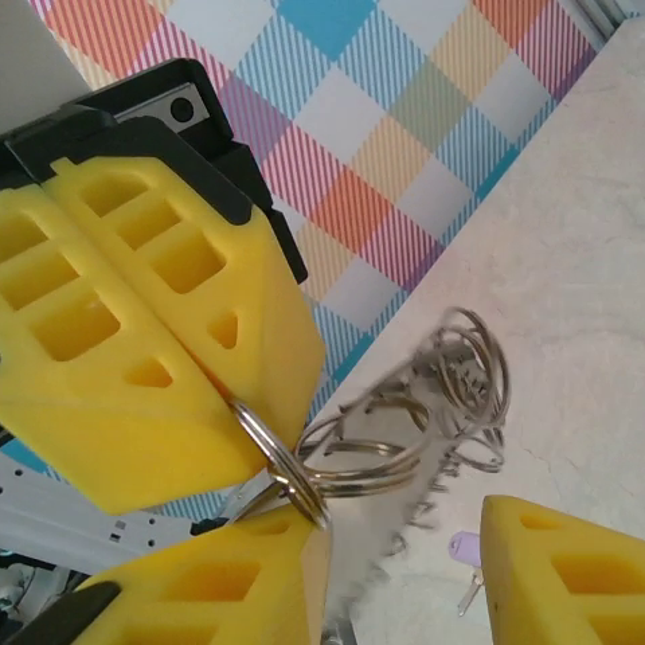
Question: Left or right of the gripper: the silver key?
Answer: Right for the silver key.

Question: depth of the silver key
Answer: That's 393 mm.

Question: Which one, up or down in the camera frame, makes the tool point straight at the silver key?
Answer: Down in the wrist-cam view.

